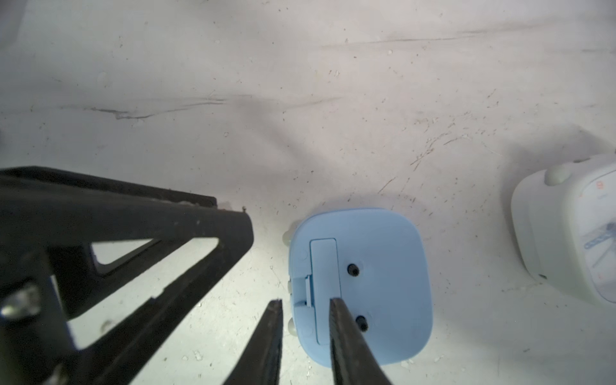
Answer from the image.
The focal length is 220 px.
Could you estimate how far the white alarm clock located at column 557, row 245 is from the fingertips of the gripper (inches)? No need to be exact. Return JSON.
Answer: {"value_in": 7}
